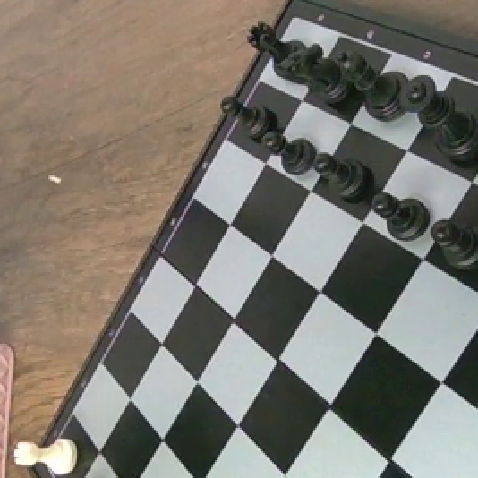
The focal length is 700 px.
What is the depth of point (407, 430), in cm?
23.9
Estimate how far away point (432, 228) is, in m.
0.233
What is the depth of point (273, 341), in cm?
28.6
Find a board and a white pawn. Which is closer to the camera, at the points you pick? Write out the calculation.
Board: pixel (294, 362), depth ≈ 27.6 cm
White pawn: pixel (59, 457), depth ≈ 34.7 cm
Compare the depths: 27.6 < 34.7
Answer: board
